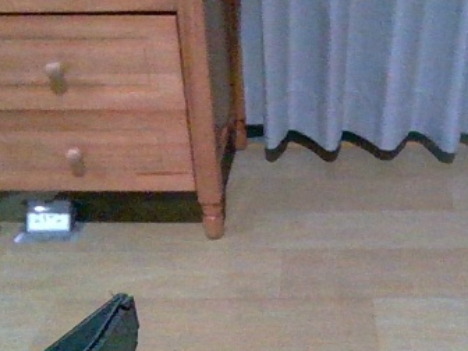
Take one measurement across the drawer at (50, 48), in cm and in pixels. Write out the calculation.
Physical size ≈ 14.0 cm
Endpoints: (50, 16), (50, 109)
Size in the image = 109 - 16 = 93 px
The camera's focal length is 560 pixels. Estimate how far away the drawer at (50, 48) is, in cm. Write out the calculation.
Depth = focal length × physical size / size in the image = 560 × 14.0 / 93 = 84.3 cm
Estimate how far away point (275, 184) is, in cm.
119.2
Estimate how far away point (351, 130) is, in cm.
119.6
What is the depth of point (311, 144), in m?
1.311
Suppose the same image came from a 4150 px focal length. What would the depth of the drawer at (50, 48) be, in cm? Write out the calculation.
Depth = focal length × physical size / size in the image = 4150 × 14.0 / 93 = 624.7 cm
